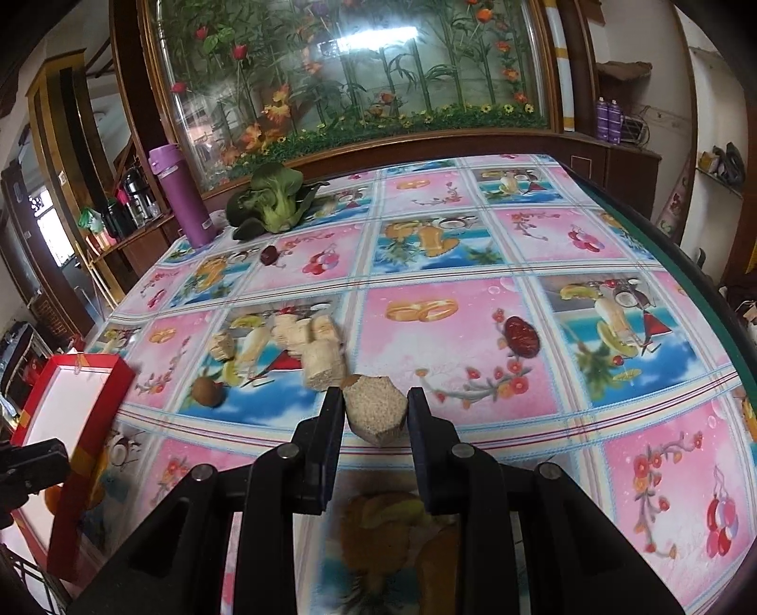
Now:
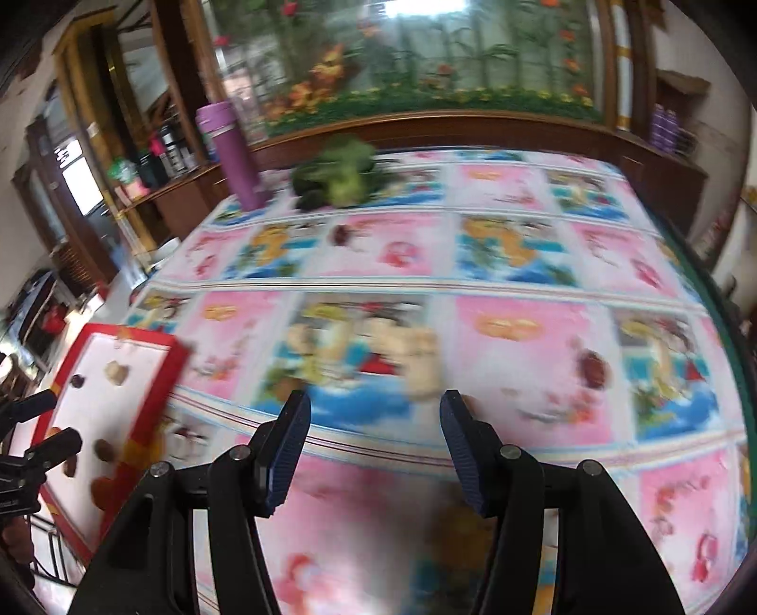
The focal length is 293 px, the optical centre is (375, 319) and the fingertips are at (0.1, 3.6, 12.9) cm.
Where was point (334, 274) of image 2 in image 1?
[260, 289]
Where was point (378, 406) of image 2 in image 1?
[284, 399]
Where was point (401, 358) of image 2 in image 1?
[304, 352]
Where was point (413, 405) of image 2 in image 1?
[319, 395]
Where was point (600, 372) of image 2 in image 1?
[530, 339]
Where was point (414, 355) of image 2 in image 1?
[314, 348]
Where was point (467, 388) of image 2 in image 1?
[375, 372]
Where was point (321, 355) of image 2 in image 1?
[239, 360]
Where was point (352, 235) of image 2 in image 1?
[281, 254]
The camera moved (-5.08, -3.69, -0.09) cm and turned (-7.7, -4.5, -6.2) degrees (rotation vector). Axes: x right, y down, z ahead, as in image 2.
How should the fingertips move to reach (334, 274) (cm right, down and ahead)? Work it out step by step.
Same point in image 1: (260, 289)
Lens distortion: too large to triangulate
Depth ≈ 29.0 cm
Right of the camera ≈ -4.1 cm
Down from the camera ≈ -4.6 cm
Offset = (right, down, depth) - fingertips = (-4.1, -4.6, 29.0) - (0.1, 3.6, 12.9) = (-4.2, -8.2, 16.1) cm
If I closed now, would that point be between the fingertips? no
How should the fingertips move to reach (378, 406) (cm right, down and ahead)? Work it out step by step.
Same point in image 1: (284, 399)
Lens distortion: too large to triangulate
Depth ≈ 19.0 cm
Right of the camera ≈ 0.2 cm
Down from the camera ≈ 5.8 cm
Offset = (right, down, depth) - fingertips = (0.2, 5.8, 19.0) - (0.1, 3.6, 12.9) = (0.1, 2.2, 6.1) cm
If I closed now, would that point be between the fingertips? no
